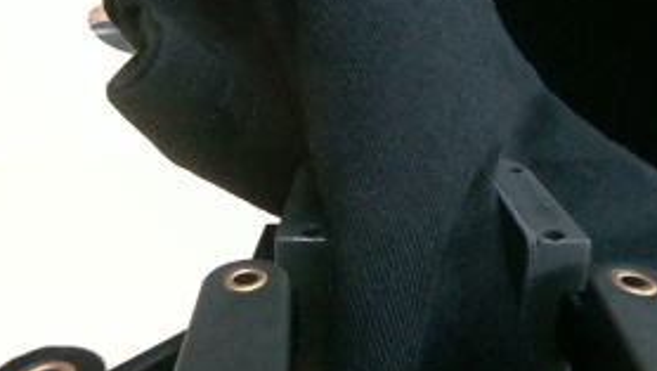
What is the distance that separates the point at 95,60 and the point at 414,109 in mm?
280

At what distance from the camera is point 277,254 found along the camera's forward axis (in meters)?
0.079

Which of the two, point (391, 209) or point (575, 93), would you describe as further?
point (575, 93)

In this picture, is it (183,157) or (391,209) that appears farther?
(183,157)

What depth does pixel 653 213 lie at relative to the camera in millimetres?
120

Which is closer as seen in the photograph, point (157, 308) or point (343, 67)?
point (343, 67)

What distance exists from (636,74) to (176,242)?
97.0cm

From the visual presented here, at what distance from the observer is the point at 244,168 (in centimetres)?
12.6

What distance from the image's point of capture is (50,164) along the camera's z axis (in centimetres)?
26.0

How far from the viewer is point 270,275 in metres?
0.074

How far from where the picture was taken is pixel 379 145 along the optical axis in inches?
3.21

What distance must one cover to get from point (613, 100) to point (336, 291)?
1.074 metres

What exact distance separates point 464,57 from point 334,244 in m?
0.045

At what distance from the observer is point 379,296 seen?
7.5 centimetres

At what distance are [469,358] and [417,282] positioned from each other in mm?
14

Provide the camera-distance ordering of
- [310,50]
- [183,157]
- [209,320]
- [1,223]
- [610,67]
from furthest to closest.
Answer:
[610,67]
[1,223]
[183,157]
[310,50]
[209,320]

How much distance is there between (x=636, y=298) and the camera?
0.065 m

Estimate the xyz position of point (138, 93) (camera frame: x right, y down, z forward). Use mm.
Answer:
(-41, -20, 112)

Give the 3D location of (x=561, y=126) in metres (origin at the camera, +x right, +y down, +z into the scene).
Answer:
(0.070, -0.018, 0.149)

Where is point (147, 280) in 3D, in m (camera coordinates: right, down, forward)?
(-0.085, 0.044, 0.250)

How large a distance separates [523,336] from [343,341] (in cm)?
2.8

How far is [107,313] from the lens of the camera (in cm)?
23.4

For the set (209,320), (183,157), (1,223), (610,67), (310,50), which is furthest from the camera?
(610,67)
